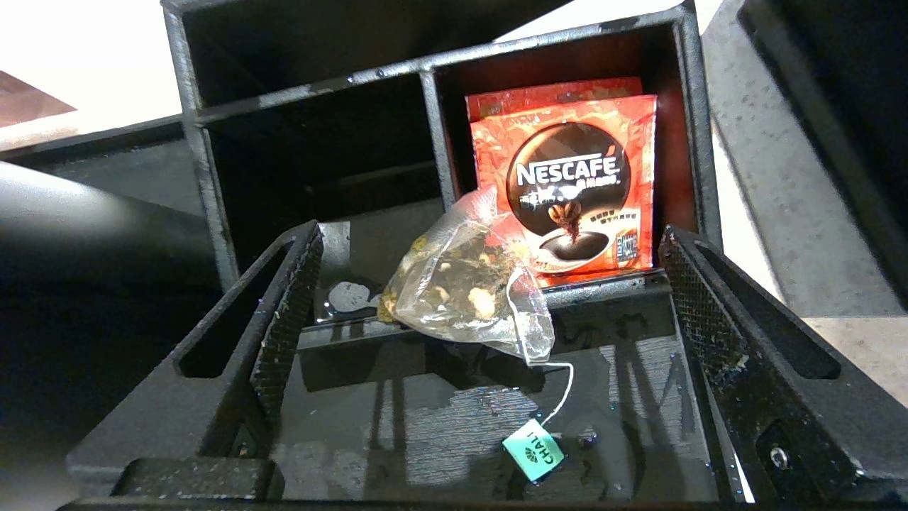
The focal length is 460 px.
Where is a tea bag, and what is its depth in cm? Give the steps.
Location: (469, 284)
Endpoints: (461, 342), (498, 211)
Size in the image = sqrt((498 - 461)^2 + (342 - 211)^2) = 136 px
Physical size: about 4.0 cm
Distance = focal length * physical size / size in the image = 460 * 4.0 / 136 = 13.5 cm
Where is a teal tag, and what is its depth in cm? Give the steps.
Location: (533, 450)
Endpoints: (518, 429), (550, 471)
Size in the image = sqrt((550 - 518)^2 + (471 - 429)^2) = 53 px
Physical size: about 2.1 cm
Distance = focal length * physical size / size in the image = 460 * 2.1 / 53 = 18.2 cm
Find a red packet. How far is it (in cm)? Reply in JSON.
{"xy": [567, 177], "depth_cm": 16.6}
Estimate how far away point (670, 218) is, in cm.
16.4
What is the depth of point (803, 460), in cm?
6.5
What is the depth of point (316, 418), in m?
0.209
